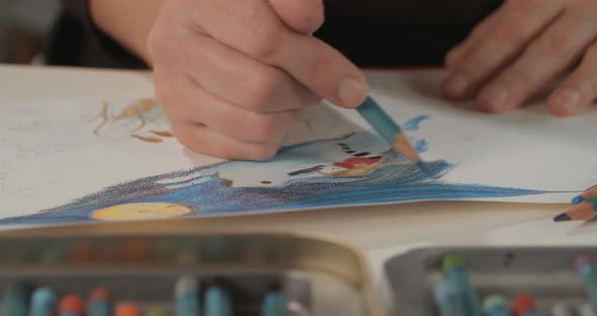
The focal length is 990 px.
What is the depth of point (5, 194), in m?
0.468
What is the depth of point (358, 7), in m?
0.733
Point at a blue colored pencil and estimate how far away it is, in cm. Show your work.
Position in the image: (390, 131)
Endpoints: (362, 102), (427, 171)
Span in pixels = sqrt((427 - 362)**2 + (171 - 102)**2) = 95 px
True span ~ 4.8 cm
Distance from the camera = focal length * true span / span in pixels = 990 * 4.8 / 95 = 50.0 cm
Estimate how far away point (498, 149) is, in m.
0.524
